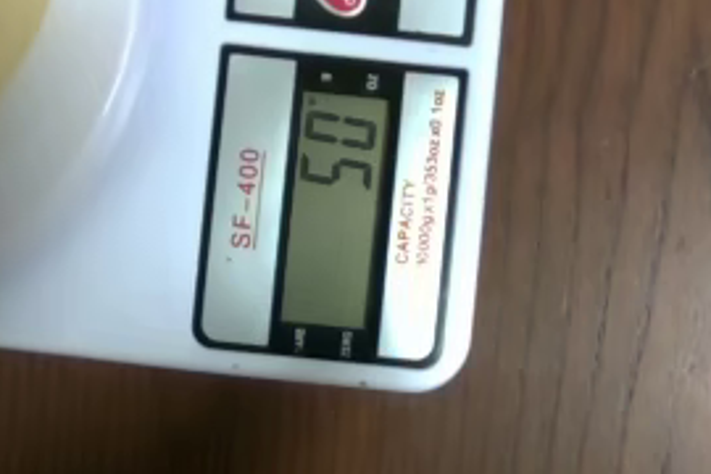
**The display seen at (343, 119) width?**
about 19 millimeters

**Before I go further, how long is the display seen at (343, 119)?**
about 52 millimeters

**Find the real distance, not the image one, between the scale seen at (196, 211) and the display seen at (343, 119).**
about 40 millimeters

